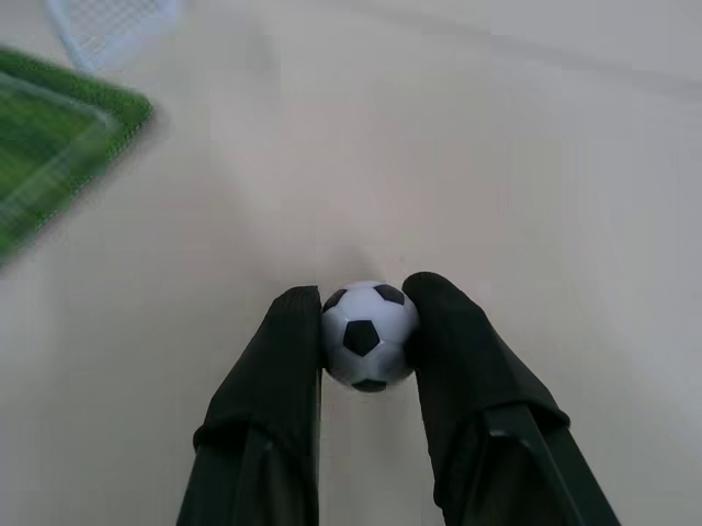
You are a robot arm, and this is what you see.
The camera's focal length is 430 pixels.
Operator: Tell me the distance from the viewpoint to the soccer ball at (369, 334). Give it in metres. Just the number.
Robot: 0.080
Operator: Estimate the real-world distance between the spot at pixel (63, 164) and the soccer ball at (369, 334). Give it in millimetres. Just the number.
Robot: 145
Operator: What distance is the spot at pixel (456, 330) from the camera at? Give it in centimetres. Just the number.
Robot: 7.3
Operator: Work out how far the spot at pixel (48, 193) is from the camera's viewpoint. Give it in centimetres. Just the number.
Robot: 15.3
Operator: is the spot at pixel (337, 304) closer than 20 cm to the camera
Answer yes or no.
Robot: Yes
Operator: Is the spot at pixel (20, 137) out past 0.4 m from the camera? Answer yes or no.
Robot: No
